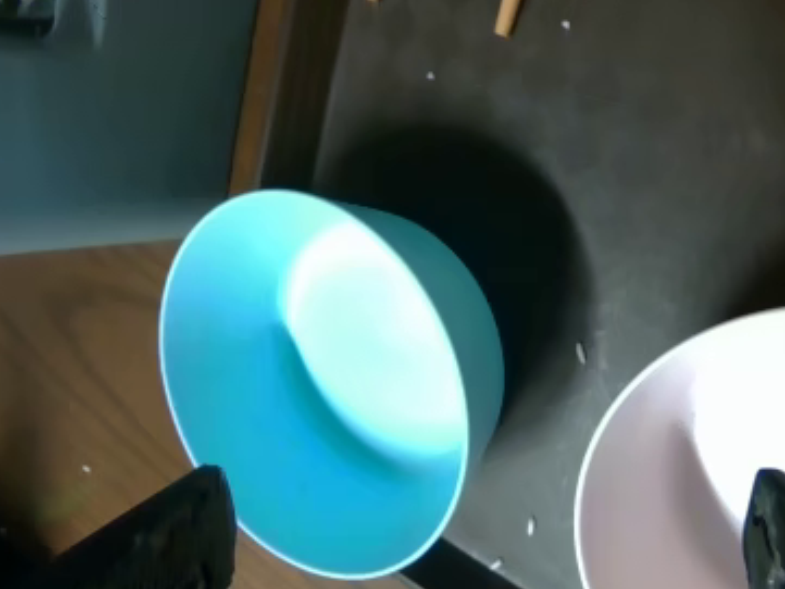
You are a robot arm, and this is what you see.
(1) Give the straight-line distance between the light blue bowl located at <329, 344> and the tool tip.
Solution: 174 mm.
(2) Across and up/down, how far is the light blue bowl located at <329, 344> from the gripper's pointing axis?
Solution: 57 mm to the left; 61 mm down.
